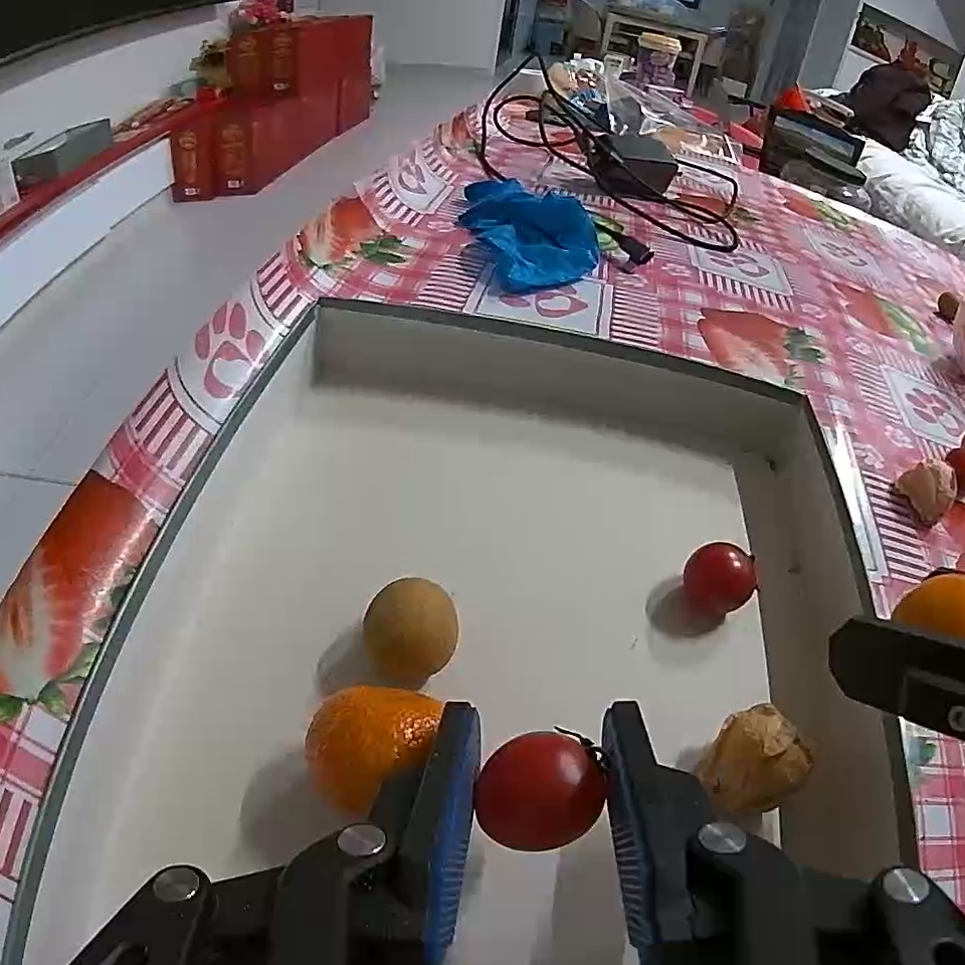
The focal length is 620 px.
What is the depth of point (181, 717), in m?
0.149
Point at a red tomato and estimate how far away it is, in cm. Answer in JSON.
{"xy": [541, 792], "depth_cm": 10.5}
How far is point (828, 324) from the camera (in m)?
0.357
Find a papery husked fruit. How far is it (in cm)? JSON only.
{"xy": [757, 757], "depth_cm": 14.4}
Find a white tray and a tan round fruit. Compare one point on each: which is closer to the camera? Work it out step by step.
White tray: pixel (554, 347), depth: about 23.1 cm
Tan round fruit: pixel (410, 631), depth: about 15.3 cm
Comparison: 15.3 < 23.1
Closer: tan round fruit
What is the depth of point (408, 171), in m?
0.365
